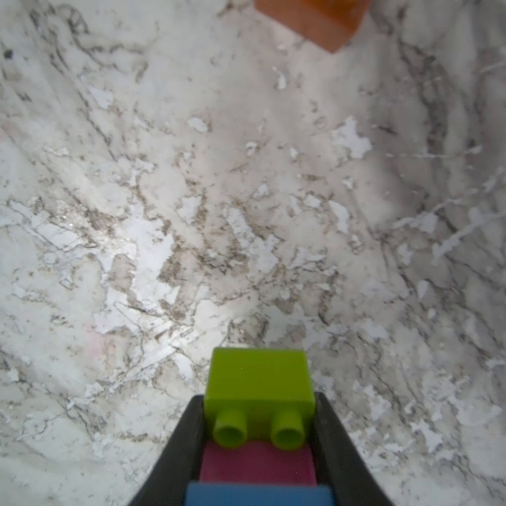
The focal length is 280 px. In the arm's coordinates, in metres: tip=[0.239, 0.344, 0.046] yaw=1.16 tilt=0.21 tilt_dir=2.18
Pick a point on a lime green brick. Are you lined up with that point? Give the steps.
Lime green brick: at (258, 399)
Where the gripper would land: (252, 413)
Gap right in the picture ≈ 0.000 m
Gap up in the picture ≈ 0.016 m
Picture right, in the arm's axes = (cos(yaw), sin(yaw)) = (cos(1.16), sin(1.16)) = (0.399, 0.917)
Picture up, in the arm's axes = (-sin(yaw), cos(yaw)) = (-0.917, 0.399)
Move = gap right × picture right + gap up × picture up = 0.000 × (0.399, 0.917) + 0.016 × (-0.917, 0.399) = (-0.015, 0.006) m
Target = tip + move = (0.239, 0.344) + (-0.015, 0.006) = (0.224, 0.350) m
Length of the move = √((-0.015)² + 0.006²) = 0.016 m
Lined up (within 0.02 m)? 0.016 < 0.02, so yes
